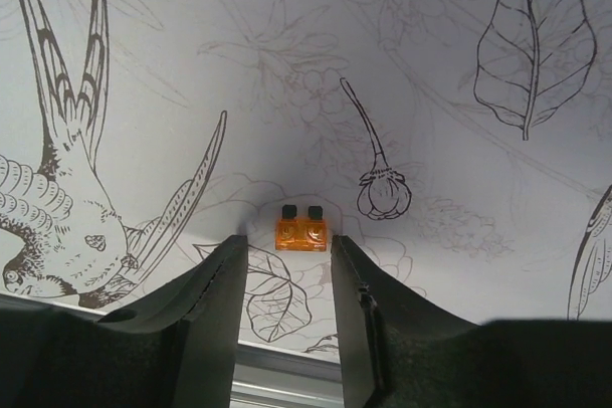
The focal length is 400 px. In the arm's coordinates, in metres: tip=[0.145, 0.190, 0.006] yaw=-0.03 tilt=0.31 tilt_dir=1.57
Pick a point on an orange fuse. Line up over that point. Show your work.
Orange fuse: at (295, 234)
Spot straight below the gripper: (278, 245)
Offset right in the picture: about 0.006 m
Offset up in the picture: about 0.006 m
Picture right, in the arm's axes = (cos(yaw), sin(yaw)) = (cos(-0.03), sin(-0.03)) = (1.000, -0.030)
Picture up, in the arm's axes = (-sin(yaw), cos(yaw)) = (0.030, 1.000)
Move = offset right * picture right + offset up * picture up = 0.006 * (1.000, -0.030) + 0.006 * (0.030, 1.000) = (0.006, 0.006) m
Target = tip + move = (0.145, 0.190) + (0.006, 0.006) = (0.151, 0.196) m
Length of the move = sqrt(0.006^2 + 0.006^2) = 0.008 m
Already lined up (within 0.02 m)? 0.008 < 0.02, so yes
